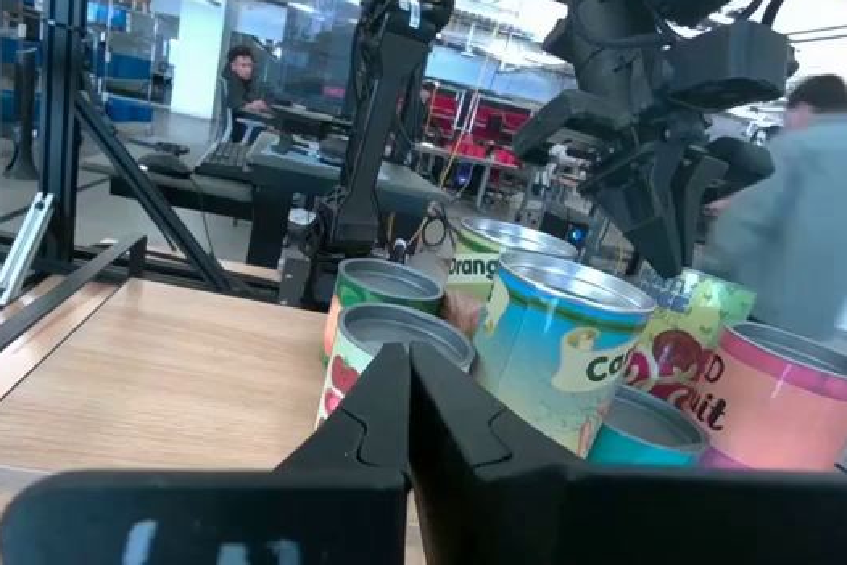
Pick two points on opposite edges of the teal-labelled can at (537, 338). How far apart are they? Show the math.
Real size ~ 6.2 cm
Edges: (482, 313), (621, 377)
Apparent size = sqrt((621 - 482)**2 + (377 - 313)**2) = 153 px
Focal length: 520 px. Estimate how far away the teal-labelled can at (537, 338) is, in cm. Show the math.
Distance = focal length * real size / apparent size = 520 * 6.2 / 153 = 21.1 cm
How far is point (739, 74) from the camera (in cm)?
29.7
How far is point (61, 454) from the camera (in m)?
0.203
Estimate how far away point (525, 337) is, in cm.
21.6
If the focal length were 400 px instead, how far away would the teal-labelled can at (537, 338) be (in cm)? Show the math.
Distance = focal length * real size / apparent size = 400 * 6.2 / 153 = 16.2 cm
